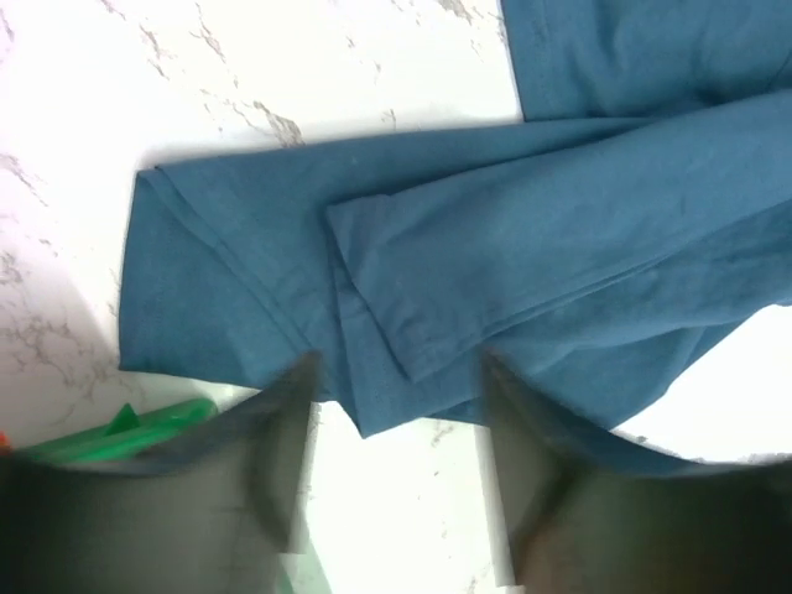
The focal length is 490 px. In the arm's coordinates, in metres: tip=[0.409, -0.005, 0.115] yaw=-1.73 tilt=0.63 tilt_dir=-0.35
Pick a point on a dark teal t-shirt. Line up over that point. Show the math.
Dark teal t-shirt: pixel (494, 248)
Spot straight below the gripper: (373, 287)
Offset right in the image ≈ 0.057 m
Offset up in the image ≈ 0.020 m
Image right, in the arm's axes = (cos(yaw), sin(yaw)) = (cos(-1.73), sin(-1.73)) = (-0.159, -0.987)
Image up, in the arm's axes = (-sin(yaw), cos(yaw)) = (0.987, -0.159)
Move = offset right · image right + offset up · image up = 0.057 · (-0.159, -0.987) + 0.020 · (0.987, -0.159) = (0.011, -0.059) m
Target = tip + move = (0.409, -0.005) + (0.011, -0.059) = (0.420, -0.064) m
Distance to move = √(0.011² + (-0.059)²) = 0.060 m
Lined up before the move (within 0.02 m)? 0.060 ≥ 0.02, so no
